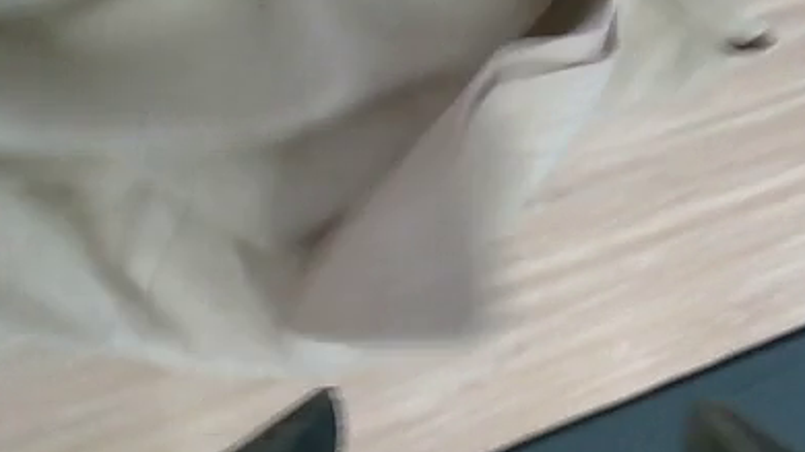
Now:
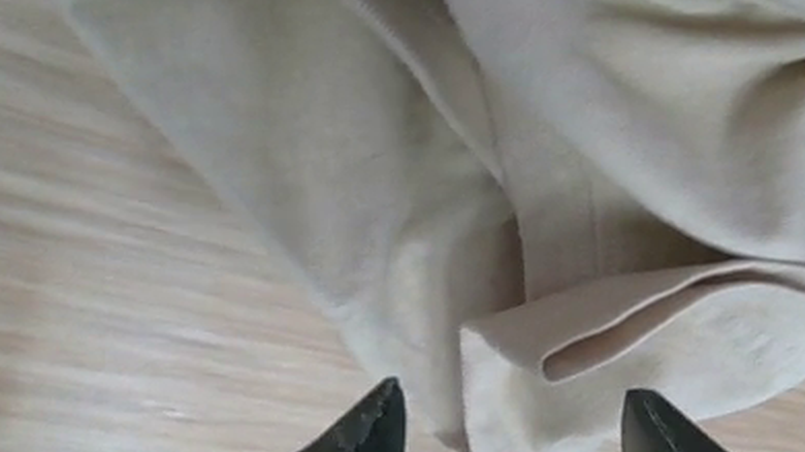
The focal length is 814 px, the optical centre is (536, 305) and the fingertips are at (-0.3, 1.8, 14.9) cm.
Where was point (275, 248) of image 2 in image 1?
[33, 336]
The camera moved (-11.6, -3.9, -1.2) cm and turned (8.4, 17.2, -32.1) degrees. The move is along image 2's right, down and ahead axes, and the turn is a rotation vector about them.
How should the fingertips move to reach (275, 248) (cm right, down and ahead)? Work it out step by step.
Match in image 1: (33, 336)
Lens distortion: small
Corrected for the turn = (33, 336) rotated by (-8.4, -17.2, 32.1) degrees = (-325, 49)
Parallax in x = -325 - 275 = -600 px
Pixels from centre = -325 - 536 = -861 px
Depth = (focal length · move right - pixels from centre · move ahead) / parallax = (814 · (-11.6) - (-861) · (-1.2)) / (-600) = (-9442.4 - 1033.2) / (-600) = -10475.6 / (-600) = 17.5 cm
Right of the camera = (x - centre x) · depth / focal length = (275 - 536) · 17.5 / 814 = -5.6 cm
Down from the camera = (y - centre y) · depth / focal length = (248 - 305) · 17.5 / 814 = -1.2 cm
Offset = (right, down, depth) - fingertips = (-5.6, -1.2, 17.5) - (-0.3, 1.8, 14.9) = (-5.3, -3.0, 2.6) cm
Would the fingertips close on that exact spot? no
